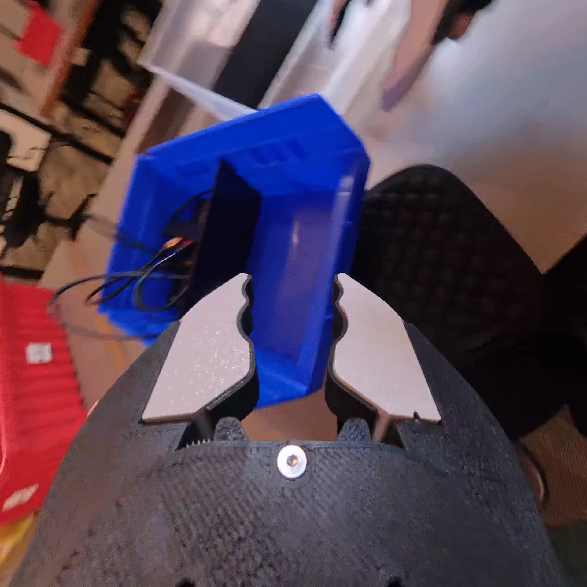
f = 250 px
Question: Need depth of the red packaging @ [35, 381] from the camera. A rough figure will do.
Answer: Looks like 42 cm.

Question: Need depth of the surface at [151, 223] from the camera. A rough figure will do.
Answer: Looks like 34 cm.

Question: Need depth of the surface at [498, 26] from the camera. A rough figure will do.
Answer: Looks like 22 cm.

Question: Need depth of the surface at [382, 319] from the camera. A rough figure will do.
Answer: Looks like 9 cm.

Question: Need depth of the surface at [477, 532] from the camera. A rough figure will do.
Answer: Looks like 4 cm.

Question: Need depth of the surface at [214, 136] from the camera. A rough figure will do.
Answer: Looks like 23 cm.

